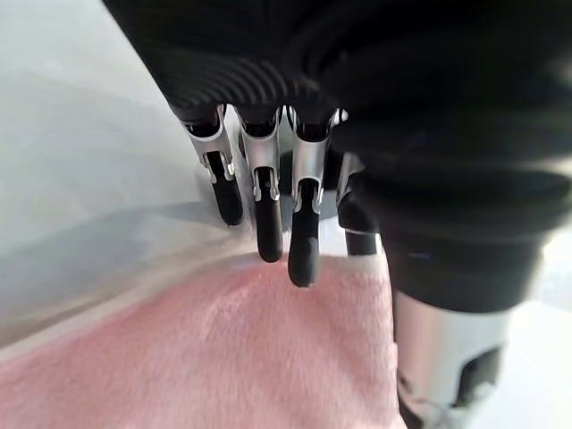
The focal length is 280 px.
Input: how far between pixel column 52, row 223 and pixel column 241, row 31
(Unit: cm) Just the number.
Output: 15
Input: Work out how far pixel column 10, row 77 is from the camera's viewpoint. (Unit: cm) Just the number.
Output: 13
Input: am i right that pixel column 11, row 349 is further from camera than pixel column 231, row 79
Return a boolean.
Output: true
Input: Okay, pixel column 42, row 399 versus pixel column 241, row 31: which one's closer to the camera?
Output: pixel column 241, row 31
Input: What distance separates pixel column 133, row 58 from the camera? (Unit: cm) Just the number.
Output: 16
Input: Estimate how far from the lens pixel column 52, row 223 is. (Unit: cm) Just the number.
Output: 14
